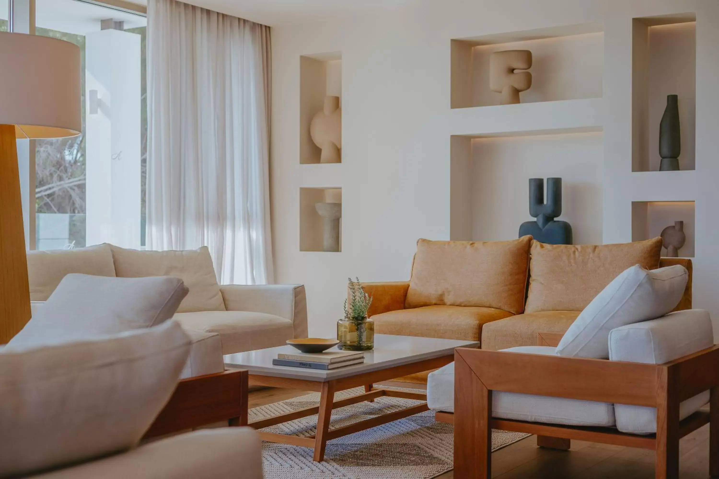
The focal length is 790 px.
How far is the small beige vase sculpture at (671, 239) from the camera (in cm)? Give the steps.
Opposite edges: (675, 221), (675, 257)
Physical size ≈ 23.2 cm
Size in pixels = 257 - 221 = 36 px
Depth = focal length × physical size / size in pixels = 790 × 23.2 / 36 = 509.1 cm
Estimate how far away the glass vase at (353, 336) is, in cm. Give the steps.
Opposite edges: (337, 334), (374, 334)
Physical size ≈ 15.9 cm
Size in pixels = 374 - 337 = 37 px
Depth = focal length × physical size / size in pixels = 790 × 15.9 / 37 = 339.5 cm
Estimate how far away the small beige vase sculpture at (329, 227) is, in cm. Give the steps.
Opposite edges: (328, 202), (328, 251)
Physical size ≈ 39.5 cm
Size in pixels = 251 - 202 = 49 px
Depth = focal length × physical size / size in pixels = 790 × 39.5 / 49 = 636.8 cm
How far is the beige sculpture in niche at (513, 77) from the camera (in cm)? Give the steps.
Opposite edges: (510, 50), (510, 104)
Physical size ≈ 37.2 cm
Size in pixels = 104 - 50 = 54 px
Depth = focal length × physical size / size in pixels = 790 × 37.2 / 54 = 544.2 cm
